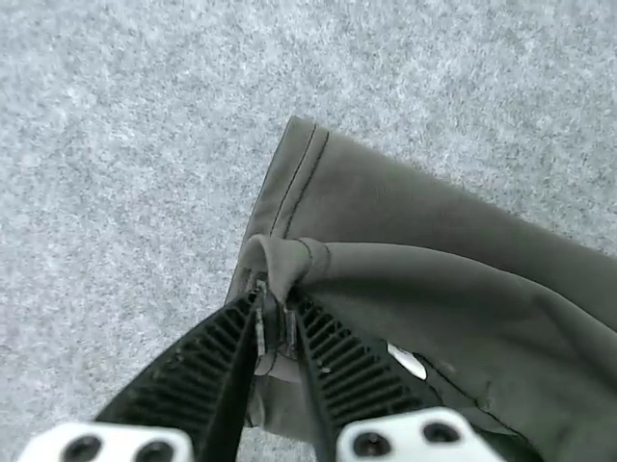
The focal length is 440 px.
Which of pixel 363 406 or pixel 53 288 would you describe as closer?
pixel 363 406

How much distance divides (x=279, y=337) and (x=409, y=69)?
0.138 metres

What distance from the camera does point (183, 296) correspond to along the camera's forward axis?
0.199 metres

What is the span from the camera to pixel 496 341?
184mm

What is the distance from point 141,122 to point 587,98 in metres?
0.202

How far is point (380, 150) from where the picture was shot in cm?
19.9

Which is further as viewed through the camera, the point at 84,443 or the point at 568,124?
the point at 568,124

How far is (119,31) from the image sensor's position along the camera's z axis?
195 millimetres

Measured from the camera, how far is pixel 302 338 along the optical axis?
0.343 feet

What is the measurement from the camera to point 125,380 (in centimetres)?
20.1

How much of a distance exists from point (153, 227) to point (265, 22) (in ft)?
0.343

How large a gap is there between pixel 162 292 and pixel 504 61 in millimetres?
187

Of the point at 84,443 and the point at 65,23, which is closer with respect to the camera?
the point at 84,443

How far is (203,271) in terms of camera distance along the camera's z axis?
199 millimetres

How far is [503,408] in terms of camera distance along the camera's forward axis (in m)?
0.187

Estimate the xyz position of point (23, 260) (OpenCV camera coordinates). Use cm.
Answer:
(-12.2, 1.6, 19.8)

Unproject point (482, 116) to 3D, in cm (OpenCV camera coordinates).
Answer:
(8.4, -4.9, 19.9)

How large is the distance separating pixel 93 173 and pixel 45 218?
2.9 cm

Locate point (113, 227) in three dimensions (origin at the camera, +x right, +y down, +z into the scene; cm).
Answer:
(-8.2, 0.1, 19.8)

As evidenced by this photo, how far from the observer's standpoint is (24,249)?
197mm

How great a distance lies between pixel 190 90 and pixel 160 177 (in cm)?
4.1
